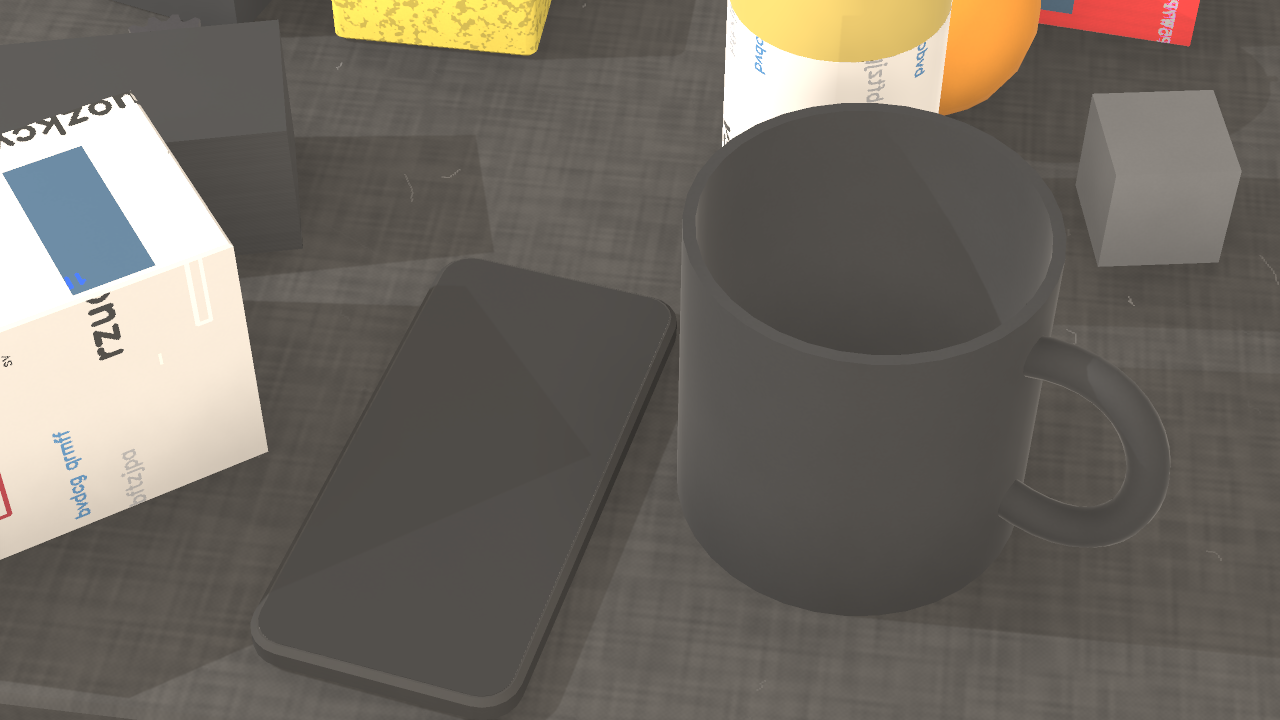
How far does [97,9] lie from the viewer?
0.730m

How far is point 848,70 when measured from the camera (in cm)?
57.5

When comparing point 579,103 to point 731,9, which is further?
point 579,103

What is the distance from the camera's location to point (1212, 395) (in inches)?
24.31

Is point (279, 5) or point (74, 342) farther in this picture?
point (279, 5)

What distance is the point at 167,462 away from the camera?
1.919 feet

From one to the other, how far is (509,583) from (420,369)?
0.076 metres

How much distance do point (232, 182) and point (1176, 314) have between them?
26.1 cm

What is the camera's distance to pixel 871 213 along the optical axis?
1.918 ft

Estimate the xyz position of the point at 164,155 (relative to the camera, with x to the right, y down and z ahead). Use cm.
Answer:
(-11.6, -5.0, 57.0)

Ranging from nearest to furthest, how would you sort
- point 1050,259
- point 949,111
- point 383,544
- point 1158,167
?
point 1050,259, point 383,544, point 1158,167, point 949,111

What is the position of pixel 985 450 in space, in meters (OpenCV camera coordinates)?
(0.079, 0.021, 0.536)

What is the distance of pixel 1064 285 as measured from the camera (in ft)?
2.120

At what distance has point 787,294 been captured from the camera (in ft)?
1.974

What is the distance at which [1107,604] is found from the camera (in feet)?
1.868

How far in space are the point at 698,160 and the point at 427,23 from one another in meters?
0.097

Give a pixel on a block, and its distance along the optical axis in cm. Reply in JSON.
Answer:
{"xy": [1157, 178], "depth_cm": 62.8}

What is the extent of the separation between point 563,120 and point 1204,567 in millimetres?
235
